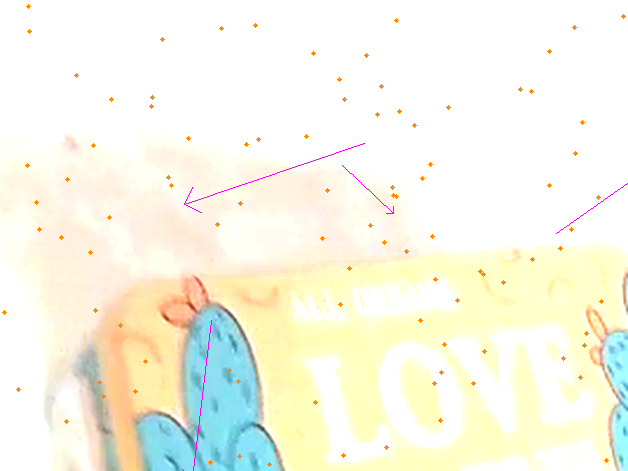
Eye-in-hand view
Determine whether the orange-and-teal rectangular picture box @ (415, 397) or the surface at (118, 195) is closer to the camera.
the orange-and-teal rectangular picture box @ (415, 397)
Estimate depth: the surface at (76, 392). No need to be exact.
0.23 metres from the camera.
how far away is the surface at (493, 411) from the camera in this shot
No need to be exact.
I'd estimate 0.25 metres.
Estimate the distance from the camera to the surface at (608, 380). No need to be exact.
I'd estimate 0.27 metres.
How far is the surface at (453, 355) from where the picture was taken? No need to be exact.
I'd say 0.25 metres.
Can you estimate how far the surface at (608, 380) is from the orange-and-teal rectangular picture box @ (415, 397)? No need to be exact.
roughly 0.07 metres
